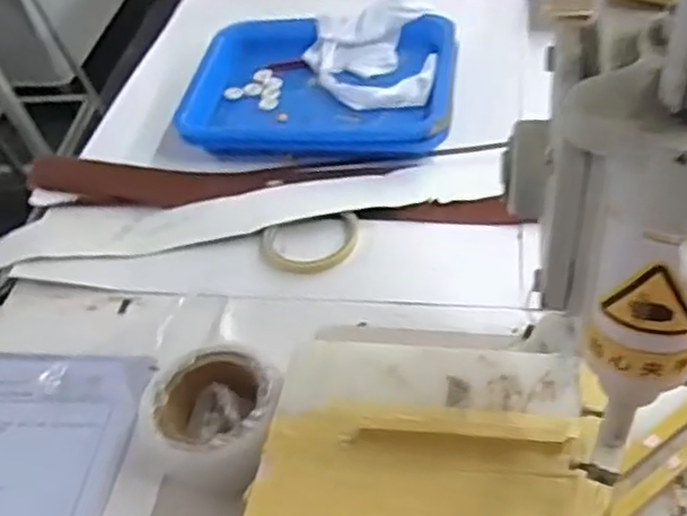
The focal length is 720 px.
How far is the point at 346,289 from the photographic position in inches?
25.17

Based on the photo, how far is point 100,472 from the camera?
0.545m

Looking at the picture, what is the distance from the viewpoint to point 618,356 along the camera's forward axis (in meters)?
0.301

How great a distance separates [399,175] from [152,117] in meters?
0.298

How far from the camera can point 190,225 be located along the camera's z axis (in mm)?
704

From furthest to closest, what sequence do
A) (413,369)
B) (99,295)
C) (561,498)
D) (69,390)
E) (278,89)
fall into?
(278,89)
(99,295)
(69,390)
(413,369)
(561,498)

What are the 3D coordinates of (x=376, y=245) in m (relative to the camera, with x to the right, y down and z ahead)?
(0.031, -0.011, 0.661)

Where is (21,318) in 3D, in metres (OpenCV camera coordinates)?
(-0.275, 0.054, 0.654)

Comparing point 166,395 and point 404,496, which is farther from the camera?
point 166,395

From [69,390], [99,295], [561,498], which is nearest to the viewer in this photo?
[561,498]

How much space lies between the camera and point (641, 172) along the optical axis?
235mm

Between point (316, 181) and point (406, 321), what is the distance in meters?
0.186

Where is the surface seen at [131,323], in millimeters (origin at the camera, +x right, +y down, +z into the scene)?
(-178, 57, 633)

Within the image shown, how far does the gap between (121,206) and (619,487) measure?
20.62 inches

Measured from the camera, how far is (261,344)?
0.606 meters

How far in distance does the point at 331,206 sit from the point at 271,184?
0.241 feet

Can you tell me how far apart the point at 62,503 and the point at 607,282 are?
42.9cm

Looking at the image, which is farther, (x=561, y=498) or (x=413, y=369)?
(x=413, y=369)

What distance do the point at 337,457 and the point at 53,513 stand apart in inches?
8.63

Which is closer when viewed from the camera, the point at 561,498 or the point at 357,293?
the point at 561,498

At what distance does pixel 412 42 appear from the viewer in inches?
32.53

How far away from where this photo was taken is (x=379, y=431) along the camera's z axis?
1.523 feet

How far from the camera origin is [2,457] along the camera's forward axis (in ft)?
1.855
